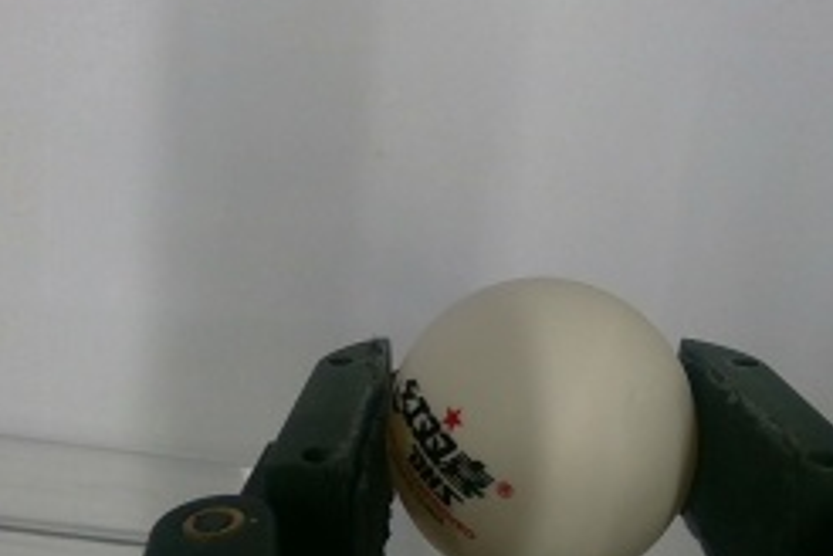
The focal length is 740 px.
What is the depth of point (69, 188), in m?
0.243
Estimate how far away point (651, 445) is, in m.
0.074
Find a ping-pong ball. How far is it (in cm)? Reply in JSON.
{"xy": [543, 435], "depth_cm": 7.1}
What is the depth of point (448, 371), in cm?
7.6
